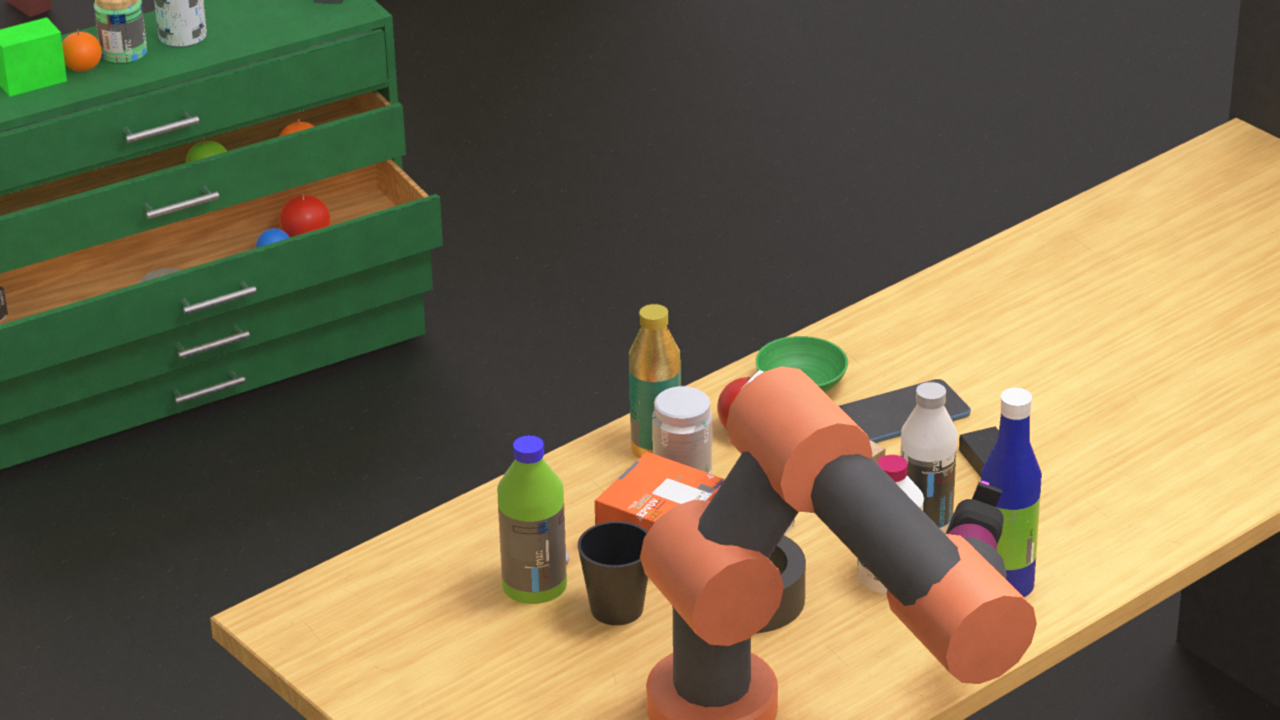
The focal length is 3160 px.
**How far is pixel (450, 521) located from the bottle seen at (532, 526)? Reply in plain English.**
In the real scene, pixel (450, 521) and the bottle seen at (532, 526) are separated by 0.20 m, point to point.

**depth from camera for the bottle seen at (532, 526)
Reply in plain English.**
The bottle seen at (532, 526) appears at a camera distance of 3.16 m.

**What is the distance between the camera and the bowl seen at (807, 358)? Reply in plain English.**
The bowl seen at (807, 358) lies at roughly 3.55 m from the camera.

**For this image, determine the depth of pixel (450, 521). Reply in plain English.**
Seen from the camera, pixel (450, 521) lies at a depth of 3.33 m.

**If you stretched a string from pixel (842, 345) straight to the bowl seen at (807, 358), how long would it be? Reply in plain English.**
The distance of pixel (842, 345) from the bowl seen at (807, 358) is about 0.06 m.

